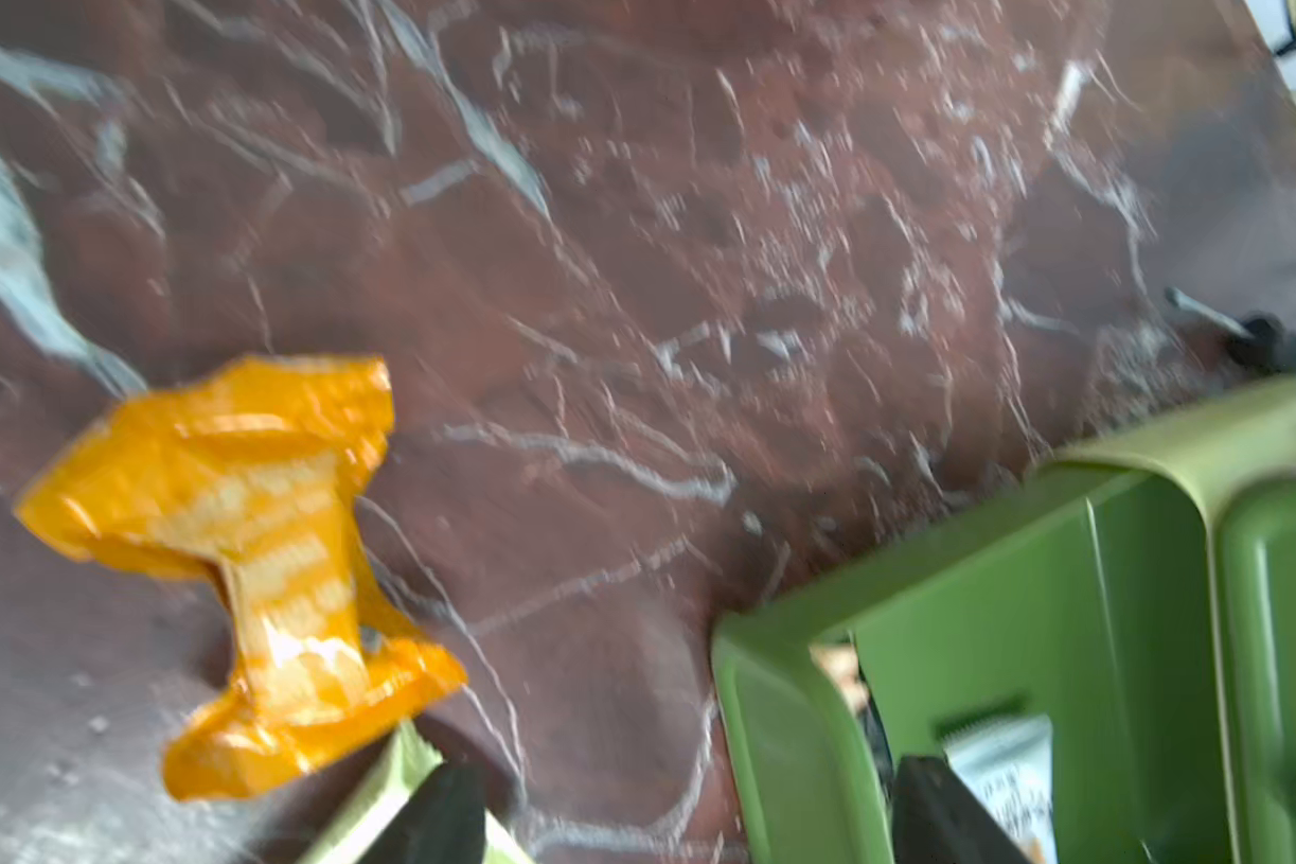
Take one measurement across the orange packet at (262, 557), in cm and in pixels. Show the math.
Physical size: about 8.4 cm
Edge pixels: (175, 390), (360, 745)
Size in the image = sqrt((360 - 175)^2 + (745 - 390)^2) = 400 px
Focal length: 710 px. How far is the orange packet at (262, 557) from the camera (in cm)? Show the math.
Depth = focal length * physical size / size in the image = 710 * 8.4 / 400 = 14.9 cm
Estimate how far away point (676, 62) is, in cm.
22.6
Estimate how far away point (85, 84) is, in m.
0.155
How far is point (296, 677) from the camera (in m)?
0.152
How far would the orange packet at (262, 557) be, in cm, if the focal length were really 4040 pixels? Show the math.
Depth = focal length * physical size / size in the image = 4040 * 8.4 / 400 = 84.8 cm
